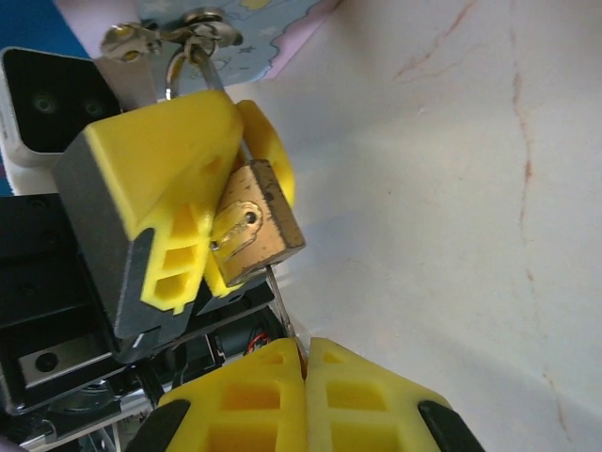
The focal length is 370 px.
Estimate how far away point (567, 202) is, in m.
0.066
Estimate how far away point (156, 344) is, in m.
0.117
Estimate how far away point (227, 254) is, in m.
0.101
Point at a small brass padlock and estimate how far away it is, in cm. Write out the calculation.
Position in the image: (256, 234)
Endpoints: (228, 181), (267, 265)
Span in pixels = sqrt((267 - 228)^2 + (265 - 181)^2) = 93 px
Physical span ≈ 2.4 cm
Depth = focal length * physical span / span in pixels = 370 * 2.4 / 93 = 9.5 cm
